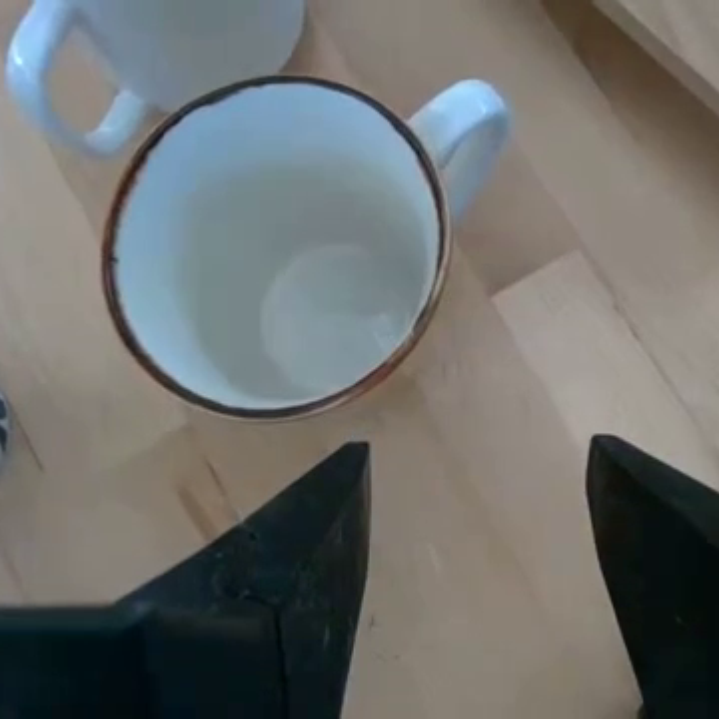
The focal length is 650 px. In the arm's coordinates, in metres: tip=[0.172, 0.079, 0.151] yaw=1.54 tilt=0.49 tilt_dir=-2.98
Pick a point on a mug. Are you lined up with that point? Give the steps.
Mug: pixel (304, 270)
Going straight down, the gripper lands at: (485, 452)
Gap right in the picture ≈ -0.080 m
Gap up in the picture ≈ 0.081 m
Picture right, in the arm's axes = (cos(yaw), sin(yaw)) = (cos(1.54), sin(1.54)) = (0.031, 1.000)
Picture up, in the arm's axes = (-sin(yaw), cos(yaw)) = (-1.000, 0.031)
Move = gap right × picture right + gap up × picture up = -0.080 × (0.031, 1.000) + 0.081 × (-1.000, 0.031) = (-0.083, -0.077) m
Target = tip + move = (0.172, 0.079) + (-0.083, -0.077) = (0.089, 0.002) m
Distance to move = √((-0.083)² + (-0.077)²) = 0.113 m
Lined up (within 0.02 m)? 0.113 ≥ 0.02, so no
